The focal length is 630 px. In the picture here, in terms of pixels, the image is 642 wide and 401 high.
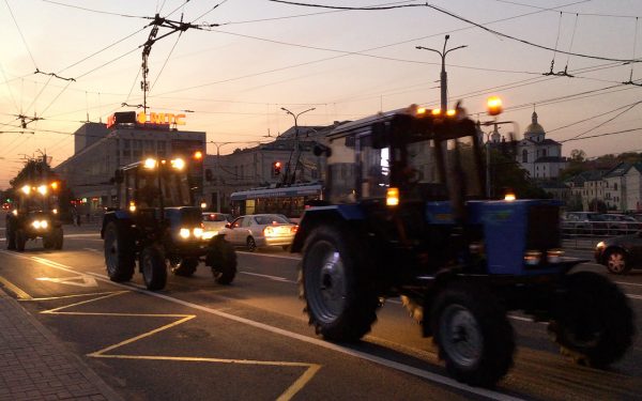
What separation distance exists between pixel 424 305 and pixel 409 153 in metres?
1.78

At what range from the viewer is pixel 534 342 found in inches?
297

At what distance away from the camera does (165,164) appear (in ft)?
45.5

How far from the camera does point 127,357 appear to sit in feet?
23.3

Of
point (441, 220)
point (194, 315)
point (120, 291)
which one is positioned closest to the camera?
point (441, 220)

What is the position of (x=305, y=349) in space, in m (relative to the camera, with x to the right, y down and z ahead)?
(-0.18, 1.73, 7.37)

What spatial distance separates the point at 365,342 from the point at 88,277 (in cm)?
979

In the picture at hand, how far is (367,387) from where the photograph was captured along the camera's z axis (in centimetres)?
580

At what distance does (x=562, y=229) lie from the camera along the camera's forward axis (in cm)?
624

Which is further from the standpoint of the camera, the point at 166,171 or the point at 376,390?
the point at 166,171

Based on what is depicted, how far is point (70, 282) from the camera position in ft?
46.6

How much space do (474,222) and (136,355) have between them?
404 cm

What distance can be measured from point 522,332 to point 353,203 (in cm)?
282

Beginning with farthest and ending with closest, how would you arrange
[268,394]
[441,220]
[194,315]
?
[194,315]
[441,220]
[268,394]

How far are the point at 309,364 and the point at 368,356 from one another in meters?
0.70

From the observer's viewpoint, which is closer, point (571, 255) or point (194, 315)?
point (194, 315)

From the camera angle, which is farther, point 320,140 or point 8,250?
point 8,250

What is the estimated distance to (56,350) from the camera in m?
7.02

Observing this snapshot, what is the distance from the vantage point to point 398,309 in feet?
32.9

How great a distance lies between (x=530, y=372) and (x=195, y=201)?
9.41m

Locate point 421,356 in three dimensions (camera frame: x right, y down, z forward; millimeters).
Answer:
(1089, 1700, 6887)

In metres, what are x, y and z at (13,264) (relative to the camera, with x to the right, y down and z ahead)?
(-9.28, 1.94, 19.09)

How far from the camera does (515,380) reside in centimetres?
590
